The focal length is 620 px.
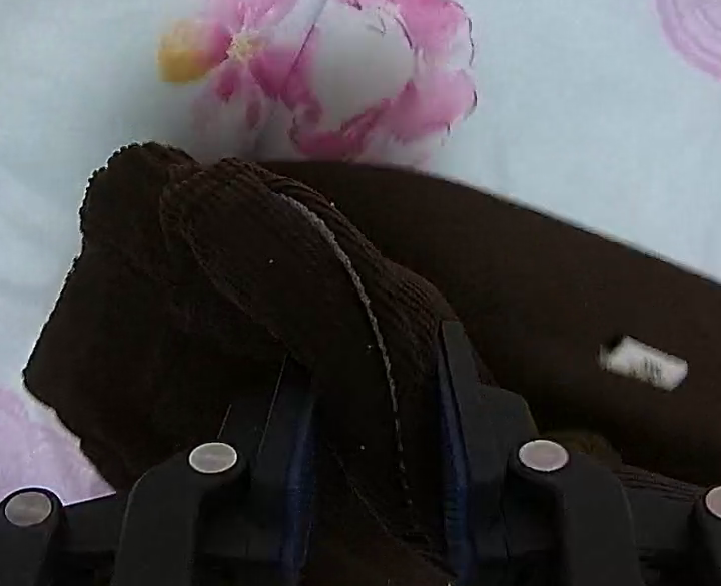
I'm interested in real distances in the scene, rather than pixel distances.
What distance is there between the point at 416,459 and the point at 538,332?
0.260 ft

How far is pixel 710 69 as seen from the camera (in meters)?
0.162

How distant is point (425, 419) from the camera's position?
0.337 ft

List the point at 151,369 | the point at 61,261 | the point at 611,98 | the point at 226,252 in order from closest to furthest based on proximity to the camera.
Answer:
the point at 226,252 < the point at 151,369 < the point at 611,98 < the point at 61,261

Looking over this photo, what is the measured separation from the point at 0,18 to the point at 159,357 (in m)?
0.127

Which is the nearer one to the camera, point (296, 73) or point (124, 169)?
point (124, 169)

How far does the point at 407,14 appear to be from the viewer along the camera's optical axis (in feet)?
0.544

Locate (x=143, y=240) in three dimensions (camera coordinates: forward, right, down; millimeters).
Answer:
(128, -47, -10)

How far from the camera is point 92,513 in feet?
0.253

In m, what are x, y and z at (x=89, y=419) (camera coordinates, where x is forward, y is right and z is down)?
(0.149, -0.070, 0.035)

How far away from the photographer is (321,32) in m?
0.169

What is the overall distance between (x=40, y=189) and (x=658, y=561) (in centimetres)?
19.8

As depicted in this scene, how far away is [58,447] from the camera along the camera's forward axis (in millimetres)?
214

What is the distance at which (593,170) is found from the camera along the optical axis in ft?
0.572

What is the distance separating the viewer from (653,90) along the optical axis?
6.55 inches

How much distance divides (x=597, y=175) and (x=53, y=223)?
0.579ft

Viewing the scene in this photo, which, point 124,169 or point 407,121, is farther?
point 407,121

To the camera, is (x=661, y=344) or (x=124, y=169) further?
(x=661, y=344)

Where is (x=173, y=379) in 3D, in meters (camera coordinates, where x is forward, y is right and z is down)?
(0.137, -0.043, 0.021)

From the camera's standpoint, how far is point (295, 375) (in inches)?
4.07

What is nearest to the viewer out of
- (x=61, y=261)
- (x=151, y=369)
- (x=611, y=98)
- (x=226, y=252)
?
(x=226, y=252)

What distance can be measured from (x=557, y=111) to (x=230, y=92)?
0.324 feet
